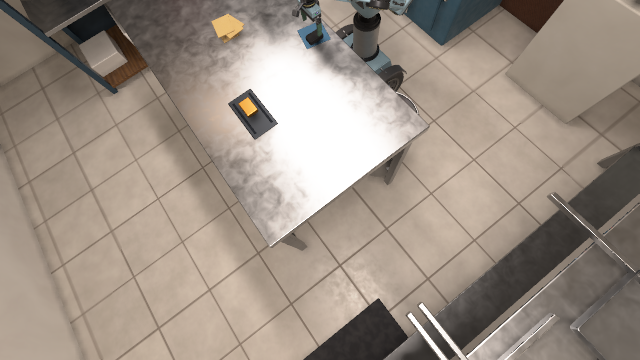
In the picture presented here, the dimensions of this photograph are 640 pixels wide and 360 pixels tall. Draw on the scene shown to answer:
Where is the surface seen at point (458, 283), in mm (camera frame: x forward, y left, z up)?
(1827, -873, -653)

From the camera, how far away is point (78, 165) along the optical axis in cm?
233.3

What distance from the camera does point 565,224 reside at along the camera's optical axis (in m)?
1.61

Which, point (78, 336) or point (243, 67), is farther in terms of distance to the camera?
point (78, 336)

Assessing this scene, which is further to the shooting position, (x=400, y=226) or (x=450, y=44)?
(x=450, y=44)

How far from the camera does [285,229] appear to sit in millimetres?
1170

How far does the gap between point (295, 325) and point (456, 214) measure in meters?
1.28

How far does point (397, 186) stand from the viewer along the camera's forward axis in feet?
6.71

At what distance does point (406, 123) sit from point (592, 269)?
0.82 m

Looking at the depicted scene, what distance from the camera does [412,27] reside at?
2436mm

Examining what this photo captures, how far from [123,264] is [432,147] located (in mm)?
2368

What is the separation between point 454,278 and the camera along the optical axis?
183.8cm

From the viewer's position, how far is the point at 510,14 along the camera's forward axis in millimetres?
2385

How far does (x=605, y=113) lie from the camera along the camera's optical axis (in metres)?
2.07

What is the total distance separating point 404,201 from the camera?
201.0 centimetres

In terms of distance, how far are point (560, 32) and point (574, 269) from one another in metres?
1.51

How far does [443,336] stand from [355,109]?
93.0 cm

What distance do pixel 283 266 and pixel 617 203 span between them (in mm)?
1992

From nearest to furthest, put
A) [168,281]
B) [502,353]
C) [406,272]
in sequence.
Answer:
1. [502,353]
2. [406,272]
3. [168,281]

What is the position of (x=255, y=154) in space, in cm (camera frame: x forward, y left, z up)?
(128.1, 28.5, 11.3)

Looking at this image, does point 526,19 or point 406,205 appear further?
point 526,19

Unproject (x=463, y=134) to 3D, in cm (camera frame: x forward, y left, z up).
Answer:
(211.6, -104.8, 33.2)

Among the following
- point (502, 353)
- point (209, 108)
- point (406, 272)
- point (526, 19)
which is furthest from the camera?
point (526, 19)
